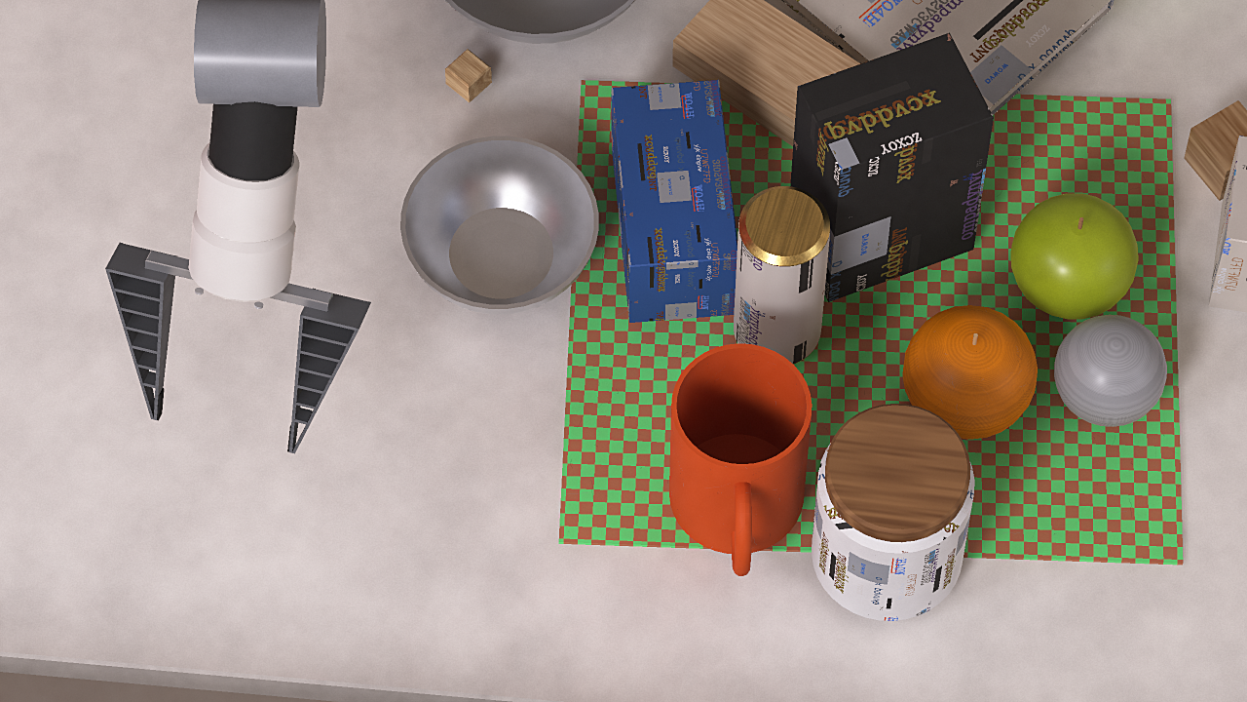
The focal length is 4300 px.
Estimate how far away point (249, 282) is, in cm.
234.3
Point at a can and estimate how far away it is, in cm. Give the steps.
Pixel: (781, 271)
Endpoints: (736, 271), (826, 277)
Span in pixels = √((826 - 736)² + (277 - 271)²) = 90 px
Physical span ≈ 5.2 cm
Distance = focal length · physical span / span in pixels = 4300 · 5.2 / 90 = 248.4 cm
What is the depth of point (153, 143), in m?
2.666
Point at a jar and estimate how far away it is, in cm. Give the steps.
Pixel: (892, 512)
Endpoints: (816, 499), (967, 525)
Span in pixels = √((967 - 816)² + (525 - 499)²) = 153 px
Physical span ≈ 8.7 cm
Distance = focal length · physical span / span in pixels = 4300 · 8.7 / 153 = 244.5 cm
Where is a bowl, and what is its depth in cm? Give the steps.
Pixel: (500, 224)
Endpoints: (433, 290), (565, 158)
Span in pixels = √((565 - 433)² + (290 - 158)²) = 187 px
Physical span ≈ 11.5 cm
Distance = focal length · physical span / span in pixels = 4300 · 11.5 / 187 = 264.4 cm
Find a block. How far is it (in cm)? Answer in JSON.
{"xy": [468, 75], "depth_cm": 266.6}
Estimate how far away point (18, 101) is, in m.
2.680
